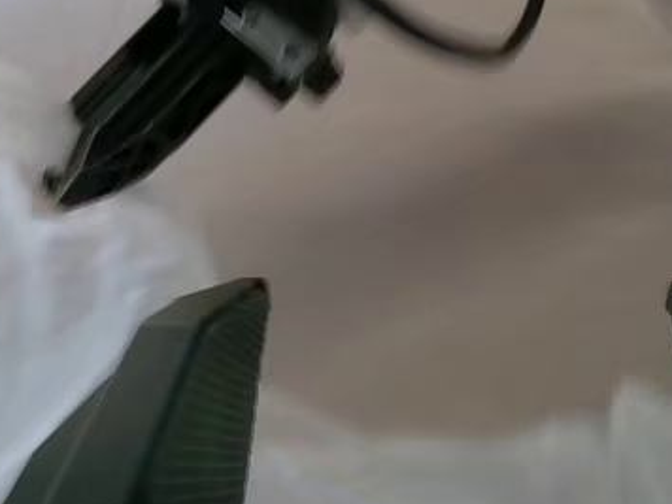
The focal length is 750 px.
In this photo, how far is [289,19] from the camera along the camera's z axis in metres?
0.24

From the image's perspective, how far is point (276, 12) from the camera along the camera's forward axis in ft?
0.77

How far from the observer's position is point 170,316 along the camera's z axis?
84 millimetres

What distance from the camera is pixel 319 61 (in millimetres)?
246

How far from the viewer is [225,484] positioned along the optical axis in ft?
0.26

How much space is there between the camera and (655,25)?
1.357ft

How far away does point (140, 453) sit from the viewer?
64mm

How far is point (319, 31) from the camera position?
240 mm
